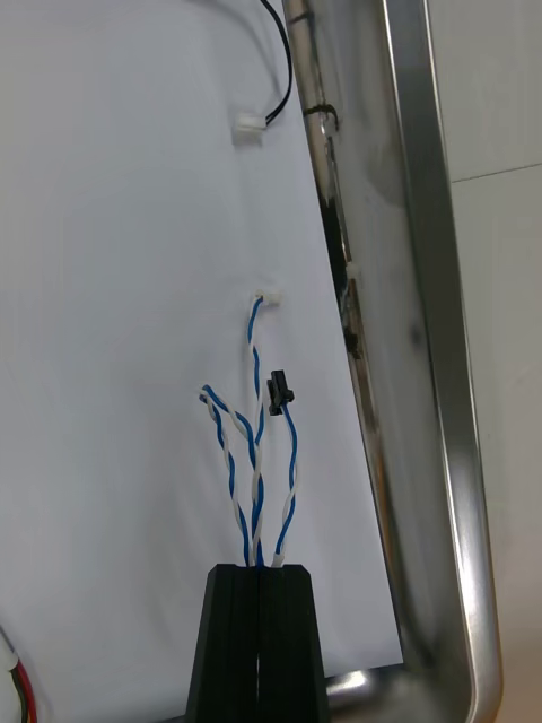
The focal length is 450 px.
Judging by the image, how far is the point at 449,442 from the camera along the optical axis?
12.1 cm

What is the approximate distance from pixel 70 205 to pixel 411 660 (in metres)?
0.19

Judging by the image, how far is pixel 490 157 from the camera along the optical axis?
14.1cm

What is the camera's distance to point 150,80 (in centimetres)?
12.3

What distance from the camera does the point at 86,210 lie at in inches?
5.01

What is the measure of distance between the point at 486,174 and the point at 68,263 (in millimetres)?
133

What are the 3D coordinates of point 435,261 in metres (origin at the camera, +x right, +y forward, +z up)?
(0.043, 0.111, 0.025)

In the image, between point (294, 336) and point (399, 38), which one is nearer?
point (399, 38)

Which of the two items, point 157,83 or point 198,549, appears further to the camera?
point 198,549

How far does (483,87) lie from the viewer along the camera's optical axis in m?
0.14

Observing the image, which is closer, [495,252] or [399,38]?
[399,38]

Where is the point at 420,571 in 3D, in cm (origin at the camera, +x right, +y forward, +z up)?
(5.4, 14.9, -7.1)

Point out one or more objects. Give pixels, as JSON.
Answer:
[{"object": "black cable", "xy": [244, 131]}]

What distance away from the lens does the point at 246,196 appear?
13.2 centimetres

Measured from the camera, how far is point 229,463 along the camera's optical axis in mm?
146

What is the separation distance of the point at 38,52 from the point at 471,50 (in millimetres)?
125

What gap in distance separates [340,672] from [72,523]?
4.51 inches

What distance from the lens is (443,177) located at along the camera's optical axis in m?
0.11
